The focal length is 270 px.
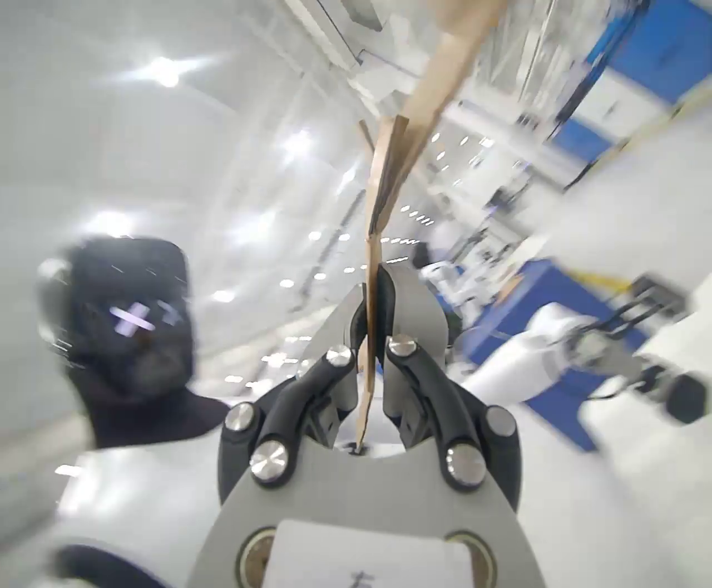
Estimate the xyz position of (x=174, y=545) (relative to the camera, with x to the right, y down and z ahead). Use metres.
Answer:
(-0.164, 0.224, 0.195)

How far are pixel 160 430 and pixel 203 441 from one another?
0.058 meters

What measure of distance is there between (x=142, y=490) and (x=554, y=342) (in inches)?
21.67

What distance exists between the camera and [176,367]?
34.3cm

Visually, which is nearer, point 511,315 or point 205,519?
point 205,519

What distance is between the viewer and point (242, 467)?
62mm

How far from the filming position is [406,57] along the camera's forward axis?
379.6cm

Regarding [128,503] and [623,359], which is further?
[623,359]

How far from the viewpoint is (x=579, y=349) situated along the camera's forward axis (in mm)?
351

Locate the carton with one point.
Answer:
(388,166)

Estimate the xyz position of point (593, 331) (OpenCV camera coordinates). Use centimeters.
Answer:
(30.1, 6.9, 34.9)

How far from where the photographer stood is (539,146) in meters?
4.438

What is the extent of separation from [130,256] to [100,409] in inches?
7.51

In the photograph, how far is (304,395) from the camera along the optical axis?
0.242ft

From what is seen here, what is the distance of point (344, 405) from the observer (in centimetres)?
8.7

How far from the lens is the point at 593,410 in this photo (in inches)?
23.23

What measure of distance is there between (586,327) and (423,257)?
7.146 feet

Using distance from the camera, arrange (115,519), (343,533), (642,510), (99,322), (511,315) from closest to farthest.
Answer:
(343,533) → (115,519) → (99,322) → (642,510) → (511,315)
